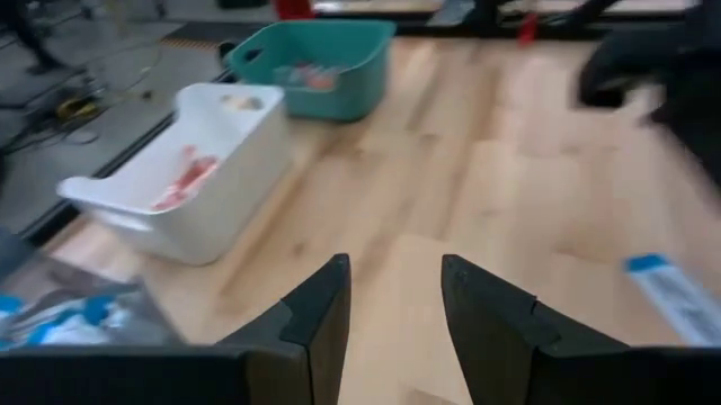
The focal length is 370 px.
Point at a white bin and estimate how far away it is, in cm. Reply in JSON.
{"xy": [179, 169], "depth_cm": 42.5}
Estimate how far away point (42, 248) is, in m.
0.386
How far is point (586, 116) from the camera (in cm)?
42.6
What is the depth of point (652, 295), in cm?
26.2
